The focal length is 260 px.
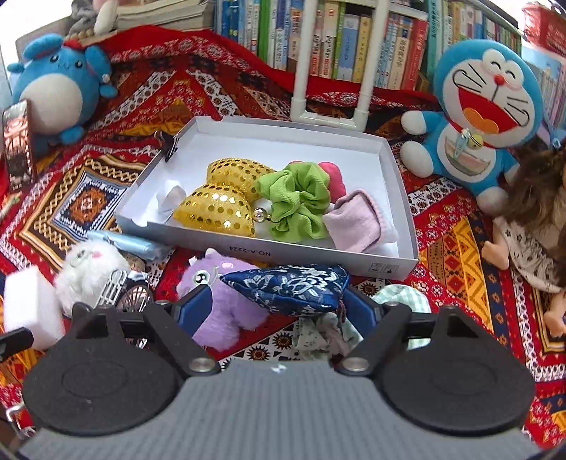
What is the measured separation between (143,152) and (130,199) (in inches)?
5.11

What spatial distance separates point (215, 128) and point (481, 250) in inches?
16.54

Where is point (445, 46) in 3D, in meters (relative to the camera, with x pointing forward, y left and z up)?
(0.315, -0.293, 0.317)

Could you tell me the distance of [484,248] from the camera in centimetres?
23.9

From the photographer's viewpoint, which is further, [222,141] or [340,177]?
[222,141]

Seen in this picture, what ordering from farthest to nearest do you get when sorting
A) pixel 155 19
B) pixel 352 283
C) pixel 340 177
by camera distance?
pixel 155 19 > pixel 340 177 > pixel 352 283

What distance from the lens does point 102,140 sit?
0.39 m

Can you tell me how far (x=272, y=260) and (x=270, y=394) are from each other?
185 mm

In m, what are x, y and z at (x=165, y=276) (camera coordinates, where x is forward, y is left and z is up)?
(0.225, 0.107, -0.047)

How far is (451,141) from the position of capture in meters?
0.30

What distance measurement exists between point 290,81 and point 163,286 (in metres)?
0.37

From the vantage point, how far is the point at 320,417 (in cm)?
4.0

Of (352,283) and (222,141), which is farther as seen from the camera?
(222,141)

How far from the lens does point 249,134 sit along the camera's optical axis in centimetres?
38.4

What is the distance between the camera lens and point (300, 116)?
0.42 m

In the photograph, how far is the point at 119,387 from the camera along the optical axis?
4.1 cm

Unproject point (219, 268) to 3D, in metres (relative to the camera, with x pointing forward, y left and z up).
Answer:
(0.200, 0.047, -0.033)

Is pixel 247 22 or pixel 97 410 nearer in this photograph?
pixel 97 410

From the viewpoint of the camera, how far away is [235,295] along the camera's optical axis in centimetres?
18.9

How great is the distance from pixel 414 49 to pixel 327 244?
35.0 cm

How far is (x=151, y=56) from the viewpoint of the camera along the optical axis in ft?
1.15

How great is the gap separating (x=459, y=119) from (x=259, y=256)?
31.4cm

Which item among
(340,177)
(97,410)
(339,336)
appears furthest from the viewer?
(340,177)
